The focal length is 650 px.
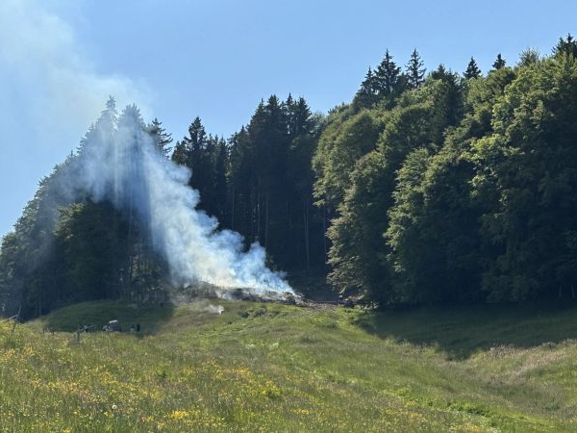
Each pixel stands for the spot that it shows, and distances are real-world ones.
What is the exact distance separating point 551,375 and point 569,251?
18.6 metres

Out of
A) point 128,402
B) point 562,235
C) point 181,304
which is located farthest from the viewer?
point 181,304

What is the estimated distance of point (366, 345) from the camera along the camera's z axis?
163ft

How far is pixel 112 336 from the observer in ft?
124

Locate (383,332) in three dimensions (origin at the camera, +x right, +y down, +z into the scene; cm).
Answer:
(832, 1022, 5777)

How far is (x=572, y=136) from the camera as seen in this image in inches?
2139

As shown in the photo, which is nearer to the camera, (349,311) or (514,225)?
(514,225)

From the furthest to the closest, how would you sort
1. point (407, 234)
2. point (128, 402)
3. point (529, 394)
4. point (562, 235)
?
point (407, 234) → point (562, 235) → point (529, 394) → point (128, 402)

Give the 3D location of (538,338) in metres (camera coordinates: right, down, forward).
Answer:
(16.97, 8.29, 45.17)

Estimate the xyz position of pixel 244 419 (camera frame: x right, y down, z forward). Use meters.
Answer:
(-1.13, 5.22, 16.73)

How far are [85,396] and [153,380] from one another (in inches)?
229

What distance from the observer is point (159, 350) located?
103 ft

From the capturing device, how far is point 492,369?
40.0 metres

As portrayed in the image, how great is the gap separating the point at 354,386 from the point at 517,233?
29.3 meters

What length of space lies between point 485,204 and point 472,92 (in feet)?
65.9

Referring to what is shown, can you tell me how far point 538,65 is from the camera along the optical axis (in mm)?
63745

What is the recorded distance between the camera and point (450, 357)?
150 feet

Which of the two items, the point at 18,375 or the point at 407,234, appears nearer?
the point at 18,375

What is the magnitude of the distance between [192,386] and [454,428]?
333 inches

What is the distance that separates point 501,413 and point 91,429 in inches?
754

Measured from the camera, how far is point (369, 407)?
22.4 metres

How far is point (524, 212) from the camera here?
5391cm

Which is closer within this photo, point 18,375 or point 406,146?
point 18,375
